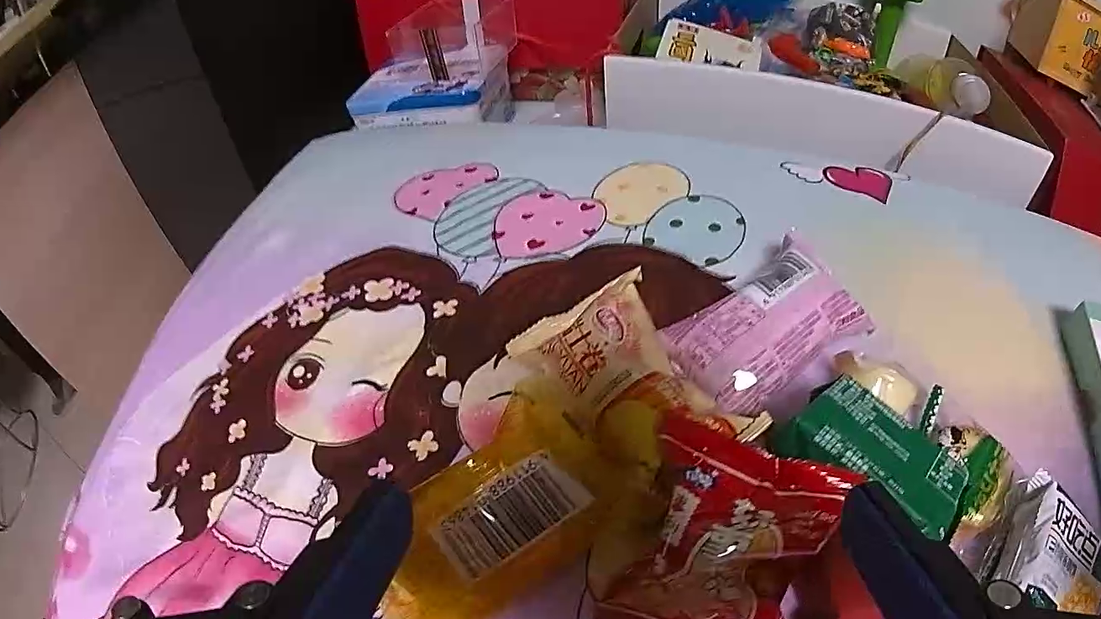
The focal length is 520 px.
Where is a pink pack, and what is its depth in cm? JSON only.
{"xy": [773, 315], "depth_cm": 21.4}
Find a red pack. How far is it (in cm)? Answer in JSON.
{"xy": [723, 568], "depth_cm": 14.2}
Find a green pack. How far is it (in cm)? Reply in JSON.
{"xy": [873, 443], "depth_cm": 16.5}
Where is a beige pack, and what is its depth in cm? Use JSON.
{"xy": [600, 358], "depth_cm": 18.9}
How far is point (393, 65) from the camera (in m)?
0.421
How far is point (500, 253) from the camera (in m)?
0.282
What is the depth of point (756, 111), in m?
0.371
